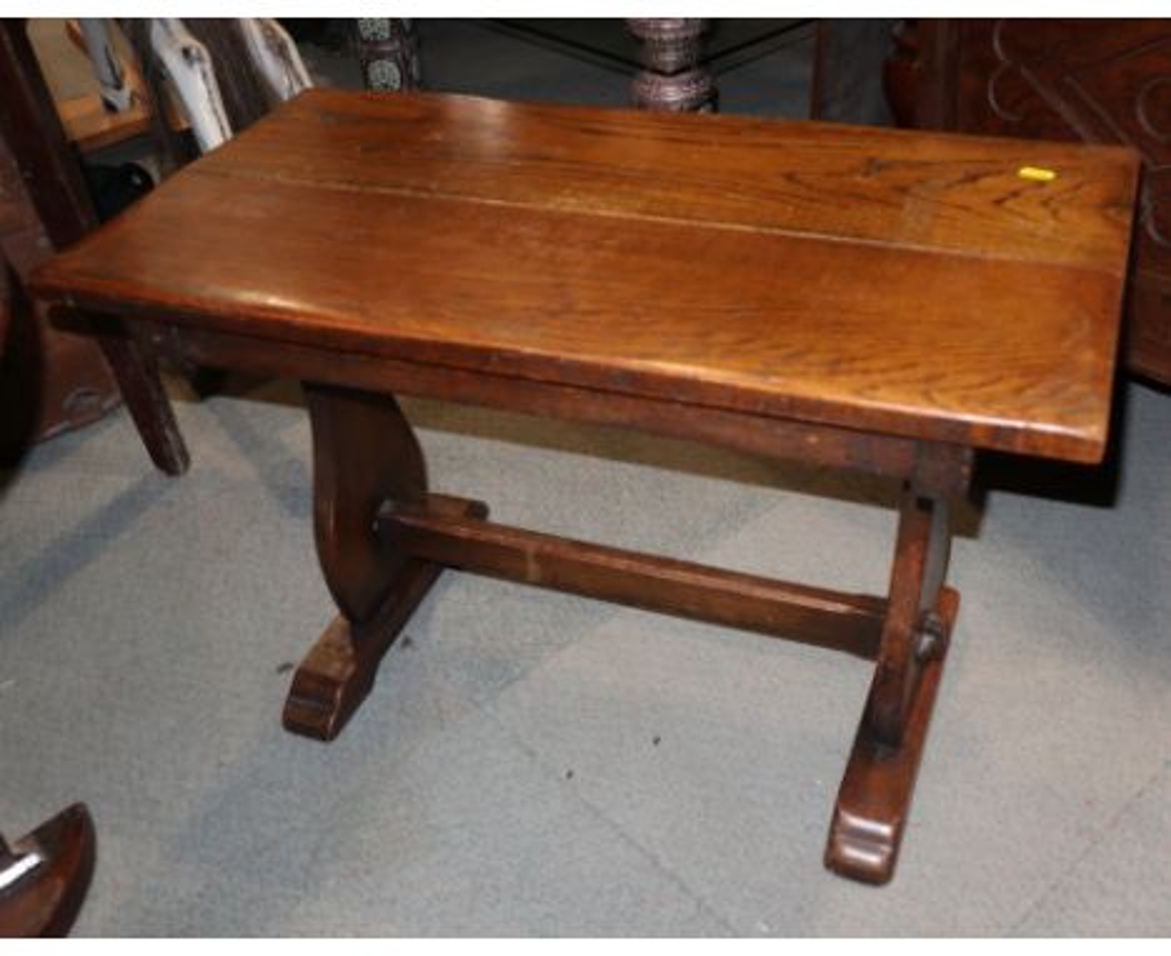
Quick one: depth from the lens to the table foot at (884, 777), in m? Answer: about 1.49 m
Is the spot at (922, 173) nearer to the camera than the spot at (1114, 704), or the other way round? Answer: the spot at (922, 173)
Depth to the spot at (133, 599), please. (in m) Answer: about 1.80 m
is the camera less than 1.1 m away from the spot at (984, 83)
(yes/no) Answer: no
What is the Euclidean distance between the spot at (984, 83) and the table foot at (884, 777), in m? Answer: about 0.79 m
